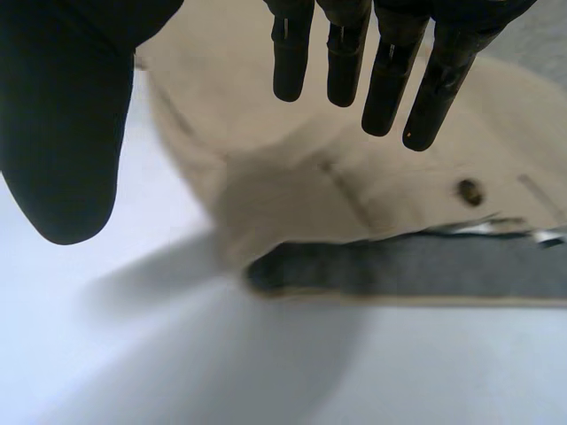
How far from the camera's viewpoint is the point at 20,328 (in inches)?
10.64

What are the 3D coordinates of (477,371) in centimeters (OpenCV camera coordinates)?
(17.1, 14.0, 29.9)

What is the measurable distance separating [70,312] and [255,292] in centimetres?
15.2

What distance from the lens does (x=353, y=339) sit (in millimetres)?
300

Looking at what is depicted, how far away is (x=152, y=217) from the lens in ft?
1.104

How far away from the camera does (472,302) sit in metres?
0.336

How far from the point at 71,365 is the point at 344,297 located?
228mm

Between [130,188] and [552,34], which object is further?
[552,34]

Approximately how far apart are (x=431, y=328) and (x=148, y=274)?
25.8 centimetres

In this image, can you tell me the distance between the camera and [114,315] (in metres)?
0.285

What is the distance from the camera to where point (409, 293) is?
332mm

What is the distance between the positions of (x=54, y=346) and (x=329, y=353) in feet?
0.711

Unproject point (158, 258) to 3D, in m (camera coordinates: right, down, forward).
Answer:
(-0.111, 0.044, 0.316)

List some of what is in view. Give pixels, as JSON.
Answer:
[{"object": "waistband", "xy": [416, 270]}, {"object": "button", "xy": [469, 189]}]

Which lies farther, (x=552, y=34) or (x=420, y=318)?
(x=552, y=34)

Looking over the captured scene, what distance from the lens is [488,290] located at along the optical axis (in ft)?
1.134

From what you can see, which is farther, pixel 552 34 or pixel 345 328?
pixel 552 34

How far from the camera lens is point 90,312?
28.3 cm
